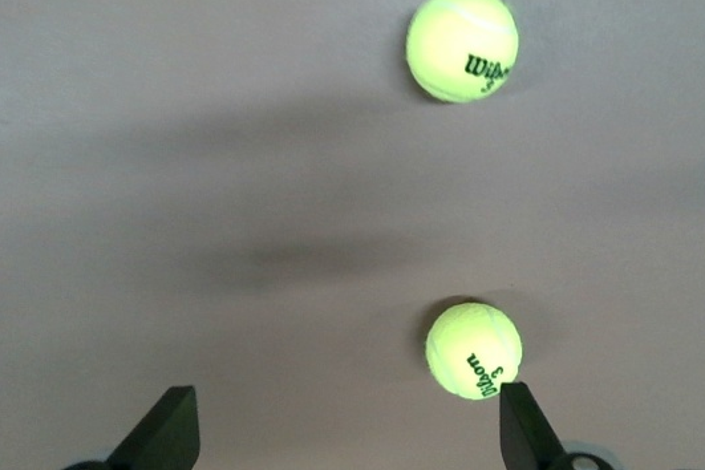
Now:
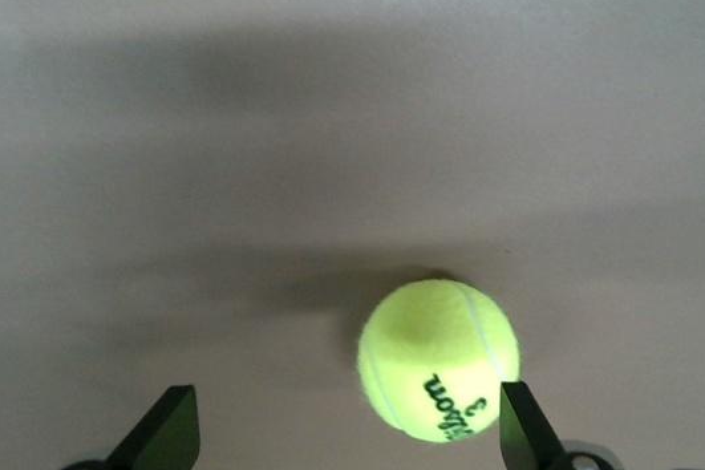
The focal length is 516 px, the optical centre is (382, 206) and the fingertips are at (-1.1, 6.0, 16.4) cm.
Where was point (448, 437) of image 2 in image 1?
[482, 393]
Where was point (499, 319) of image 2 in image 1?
[508, 323]
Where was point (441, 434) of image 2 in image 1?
[478, 391]
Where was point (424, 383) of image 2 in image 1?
[467, 358]
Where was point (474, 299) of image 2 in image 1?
[492, 312]
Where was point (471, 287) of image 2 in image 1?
[491, 306]
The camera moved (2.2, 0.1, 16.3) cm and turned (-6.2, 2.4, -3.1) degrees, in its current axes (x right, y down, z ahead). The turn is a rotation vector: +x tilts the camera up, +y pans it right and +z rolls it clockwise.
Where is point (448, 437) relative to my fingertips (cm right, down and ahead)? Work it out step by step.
Same point in image 1: (482, 393)
Lens distortion: small
Corrected for the turn = (482, 393) rotated by (6.2, -2.4, 3.1) degrees = (449, 335)
Shift in y = 335 - 437 = -102 px
Pixels from centre = 335 - 206 = 129 px
Depth = (focal length * move down - pixels from centre * move ahead) / shift = (516 * 0.1 - 129 * 16.3) / (-102) = (51.6 - 2102.7) / (-102) = -2051.1 / (-102) = 20.1 cm
Right of the camera = (x - centre x) * depth / focal length = (448 - 382) * 20.1 / 516 = 2.6 cm
Down from the camera = (y - centre y) * depth / focal length = (437 - 206) * 20.1 / 516 = 9.0 cm
Offset = (right, down, depth) - fingertips = (2.6, 9.0, 20.1) - (-1.1, 6.0, 16.4) = (3.7, 3.0, 3.7) cm
Between the fingers? no
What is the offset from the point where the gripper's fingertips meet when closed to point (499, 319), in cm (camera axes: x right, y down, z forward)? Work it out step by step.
Same point in image 1: (508, 323)
Lens distortion: small
Corrected for the turn = (508, 323) rotated by (6.2, -2.4, 3.1) degrees = (478, 271)
Shift in y = 271 - 319 = -48 px
Pixels from centre = 271 - 206 = 65 px
Depth = (focal length * move down - pixels from centre * move ahead) / shift = (516 * 0.1 - 65 * 16.3) / (-48) = (51.6 - 1059.5) / (-48) = -1007.9 / (-48) = 21.0 cm
Right of the camera = (x - centre x) * depth / focal length = (499 - 382) * 21.0 / 516 = 4.8 cm
Down from the camera = (y - centre y) * depth / focal length = (319 - 206) * 21.0 / 516 = 4.6 cm
Offset = (right, down, depth) - fingertips = (4.8, 4.6, 21.0) - (-1.1, 6.0, 16.4) = (5.9, -1.4, 4.6) cm
Between the fingers? no
